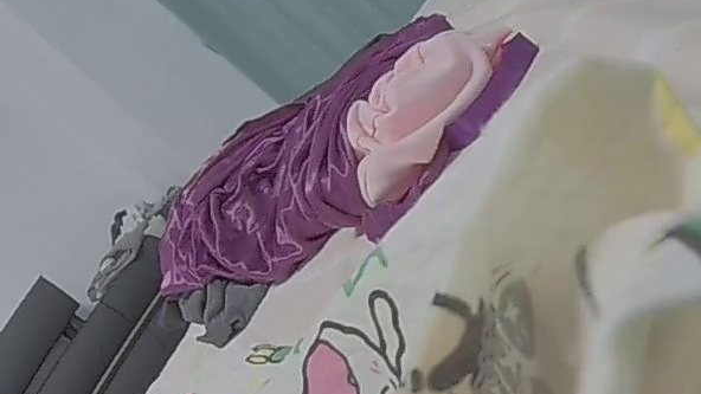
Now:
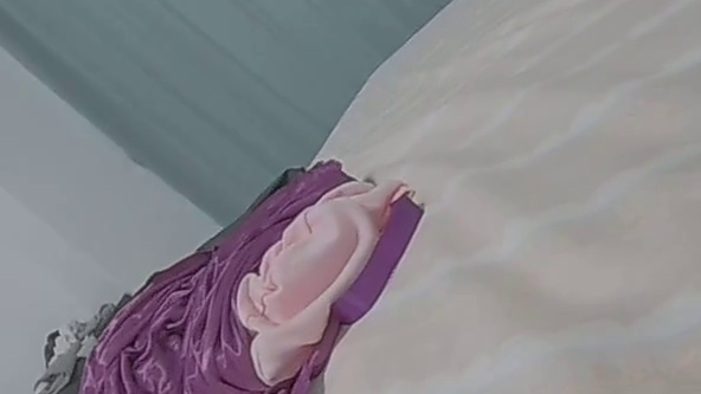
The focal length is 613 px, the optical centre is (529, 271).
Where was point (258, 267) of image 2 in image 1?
[368, 95]
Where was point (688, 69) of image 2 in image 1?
out of view
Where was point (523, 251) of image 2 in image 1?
[662, 57]
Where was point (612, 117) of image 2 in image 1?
out of view
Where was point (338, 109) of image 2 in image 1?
out of view
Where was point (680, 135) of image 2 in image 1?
out of view
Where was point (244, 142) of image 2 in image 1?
[321, 31]
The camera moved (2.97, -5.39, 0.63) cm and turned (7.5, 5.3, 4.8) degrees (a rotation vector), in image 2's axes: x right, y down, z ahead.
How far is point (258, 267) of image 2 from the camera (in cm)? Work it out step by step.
Same point in image 1: (368, 95)
Lens distortion: too large to triangulate
Depth by eye ≈ 40.5 cm
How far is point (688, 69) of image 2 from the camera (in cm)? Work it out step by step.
Same point in image 1: out of view, so can't triangulate
Depth by eye ≈ 26.4 cm
